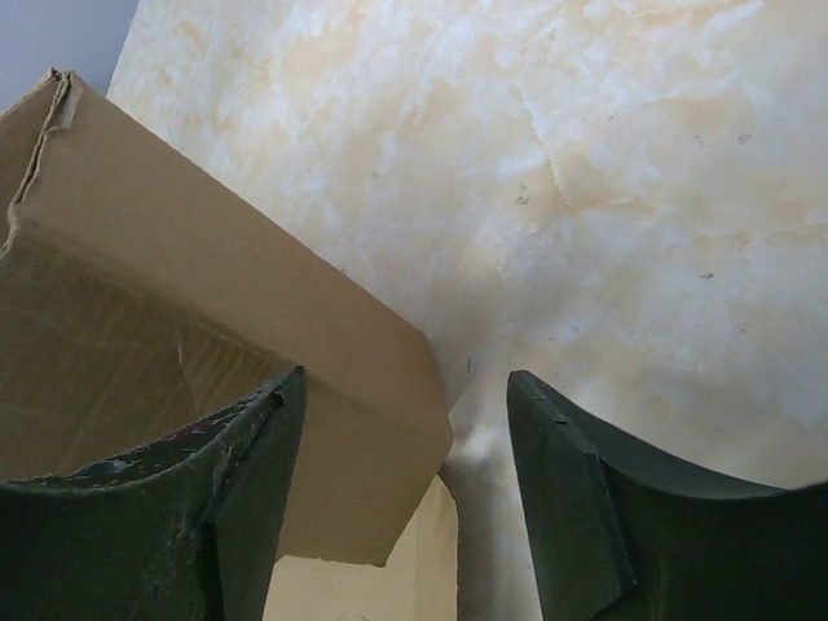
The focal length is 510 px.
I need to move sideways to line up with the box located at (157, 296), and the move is 6 centimetres to the left.
